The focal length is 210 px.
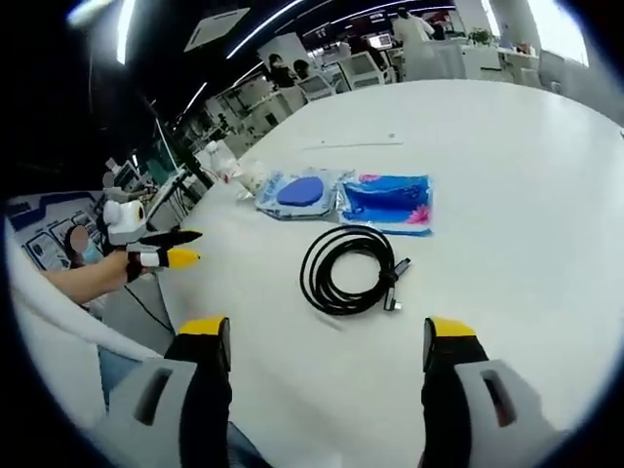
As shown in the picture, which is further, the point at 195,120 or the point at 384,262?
the point at 195,120

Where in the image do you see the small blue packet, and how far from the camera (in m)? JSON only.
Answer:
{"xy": [389, 202], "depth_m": 0.274}

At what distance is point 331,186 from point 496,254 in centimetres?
28.0

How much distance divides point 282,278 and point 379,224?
15.7cm

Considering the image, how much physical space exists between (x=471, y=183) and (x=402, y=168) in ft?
0.415

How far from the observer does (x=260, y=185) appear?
1.490ft

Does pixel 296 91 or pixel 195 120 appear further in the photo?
pixel 195 120

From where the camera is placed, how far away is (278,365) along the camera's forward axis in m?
0.201

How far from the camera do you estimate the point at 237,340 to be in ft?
0.806

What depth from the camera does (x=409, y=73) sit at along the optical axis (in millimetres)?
1076

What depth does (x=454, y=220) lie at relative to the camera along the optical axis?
222 mm

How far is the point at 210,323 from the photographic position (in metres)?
0.091

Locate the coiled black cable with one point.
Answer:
(346, 267)

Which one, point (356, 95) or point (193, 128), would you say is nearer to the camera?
point (356, 95)

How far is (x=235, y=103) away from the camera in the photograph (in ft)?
14.442

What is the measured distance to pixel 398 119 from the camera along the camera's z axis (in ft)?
1.510

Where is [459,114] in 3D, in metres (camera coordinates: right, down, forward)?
(0.346, -0.287, 0.368)

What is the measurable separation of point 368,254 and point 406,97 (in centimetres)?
61.3

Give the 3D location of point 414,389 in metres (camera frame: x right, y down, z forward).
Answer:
(0.085, 0.146, 0.129)
